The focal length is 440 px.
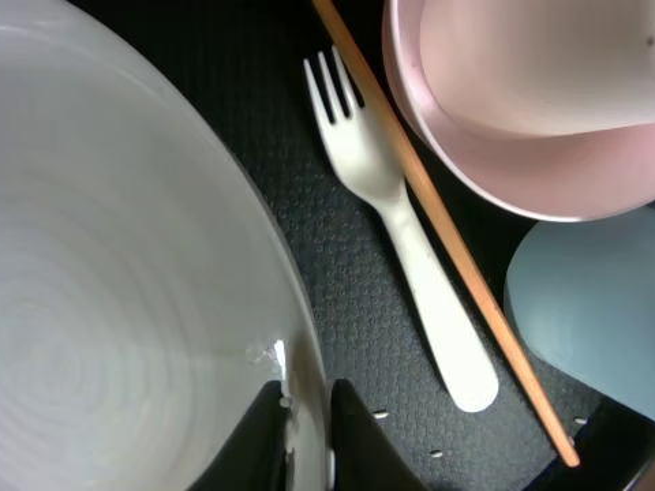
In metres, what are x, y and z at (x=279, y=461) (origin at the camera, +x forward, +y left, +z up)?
(0.076, 0.008, -0.037)

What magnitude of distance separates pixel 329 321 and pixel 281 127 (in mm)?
78

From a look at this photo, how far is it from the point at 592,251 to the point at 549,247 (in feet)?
0.06

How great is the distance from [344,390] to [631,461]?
0.658 feet

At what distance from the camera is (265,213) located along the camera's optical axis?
16.3 cm

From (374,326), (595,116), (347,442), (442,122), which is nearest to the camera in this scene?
(347,442)

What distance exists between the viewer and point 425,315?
183 mm

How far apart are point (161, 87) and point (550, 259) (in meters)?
0.15

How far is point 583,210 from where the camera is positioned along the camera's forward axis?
13.3cm

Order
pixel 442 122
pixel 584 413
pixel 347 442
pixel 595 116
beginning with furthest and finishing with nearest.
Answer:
pixel 584 413
pixel 442 122
pixel 595 116
pixel 347 442

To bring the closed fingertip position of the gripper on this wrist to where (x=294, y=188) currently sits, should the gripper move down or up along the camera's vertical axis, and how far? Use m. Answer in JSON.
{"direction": "up", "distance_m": 0.055}

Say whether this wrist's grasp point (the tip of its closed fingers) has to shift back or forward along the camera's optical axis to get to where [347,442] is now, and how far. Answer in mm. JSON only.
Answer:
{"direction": "back", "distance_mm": 28}

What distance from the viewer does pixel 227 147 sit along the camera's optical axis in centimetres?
15.7

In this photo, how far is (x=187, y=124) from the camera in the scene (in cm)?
14.8

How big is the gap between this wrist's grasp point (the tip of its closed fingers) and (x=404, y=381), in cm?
10.9

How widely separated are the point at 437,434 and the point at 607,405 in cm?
8.5

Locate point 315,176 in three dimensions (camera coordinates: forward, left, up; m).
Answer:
(0.166, 0.005, 0.026)

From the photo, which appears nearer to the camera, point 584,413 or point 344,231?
point 344,231

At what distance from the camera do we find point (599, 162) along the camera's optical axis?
13.9 centimetres

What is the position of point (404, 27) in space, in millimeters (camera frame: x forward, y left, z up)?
(118, -20, 58)

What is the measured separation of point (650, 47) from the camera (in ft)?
0.29

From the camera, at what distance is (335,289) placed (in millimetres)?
178

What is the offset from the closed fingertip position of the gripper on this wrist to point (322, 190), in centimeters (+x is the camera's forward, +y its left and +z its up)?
(7.2, -0.2, 5.5)

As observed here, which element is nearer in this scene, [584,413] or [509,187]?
[509,187]

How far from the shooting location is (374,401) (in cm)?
19.4

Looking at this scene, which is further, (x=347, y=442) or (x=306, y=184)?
(x=306, y=184)

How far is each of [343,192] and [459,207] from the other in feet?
0.16
